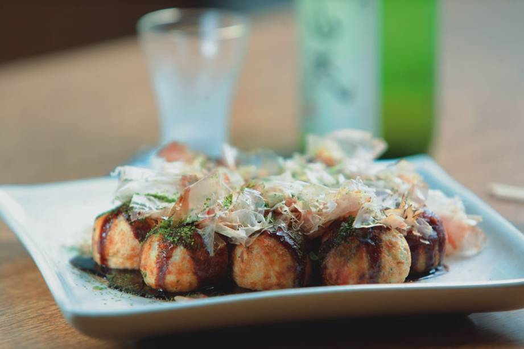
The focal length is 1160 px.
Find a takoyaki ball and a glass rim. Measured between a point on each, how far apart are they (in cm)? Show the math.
Takoyaki ball: at (363, 255), depth: about 46.0 cm
Glass rim: at (181, 12), depth: about 72.0 cm
Offset across the image: about 16.0 cm
Depth offset = 72.0 - 46.0 = 26.0 cm
Total distance = sqrt(offset across the image^2 + depth offset^2) = sqrt(16.0^2 + 26.0^2) = 30.5 cm
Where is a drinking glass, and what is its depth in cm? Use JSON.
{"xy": [194, 72], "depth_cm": 67.8}
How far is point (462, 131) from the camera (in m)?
0.747
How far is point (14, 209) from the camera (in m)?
0.540
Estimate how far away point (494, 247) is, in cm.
50.1
